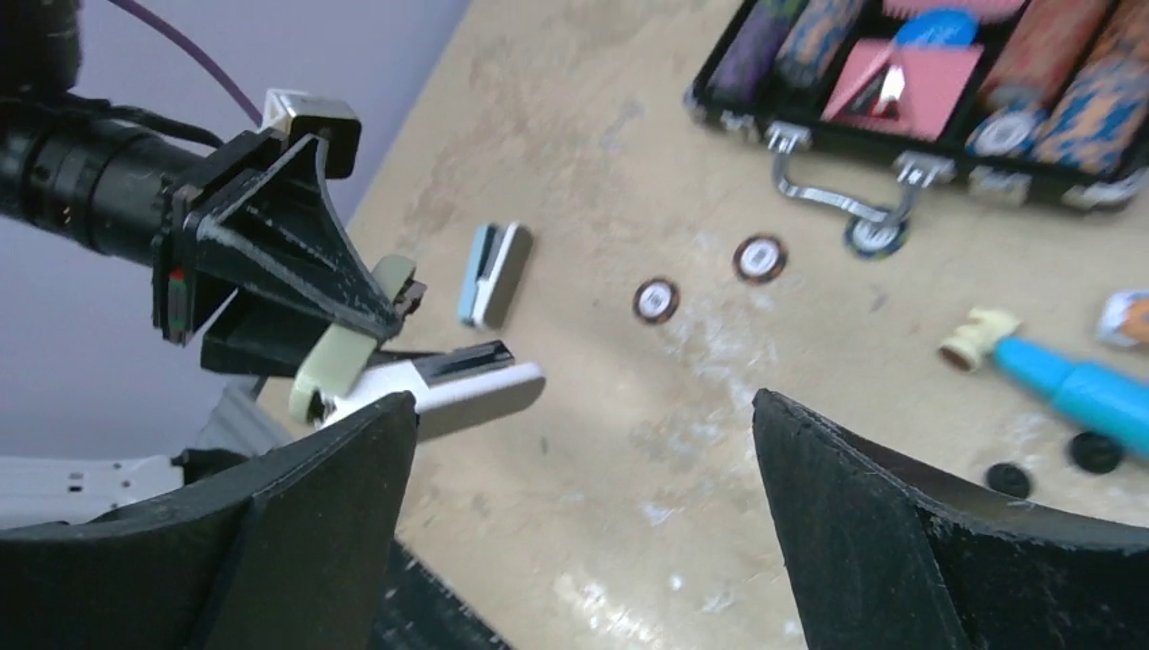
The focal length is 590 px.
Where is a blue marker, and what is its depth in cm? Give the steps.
Pixel: (1085, 386)
Opposite edges: (1061, 414), (1090, 361)
Size in the image = √((1090 - 1061)² + (414 - 361)²) = 60 px
Physical size ≈ 2.9 cm
Depth = focal length · physical size / size in the image = 590 · 2.9 / 60 = 28.5 cm
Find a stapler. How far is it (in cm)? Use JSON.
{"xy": [447, 390], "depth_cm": 24.2}
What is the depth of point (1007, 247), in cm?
35.2
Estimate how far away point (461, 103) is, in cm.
71.2
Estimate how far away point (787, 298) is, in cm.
41.5
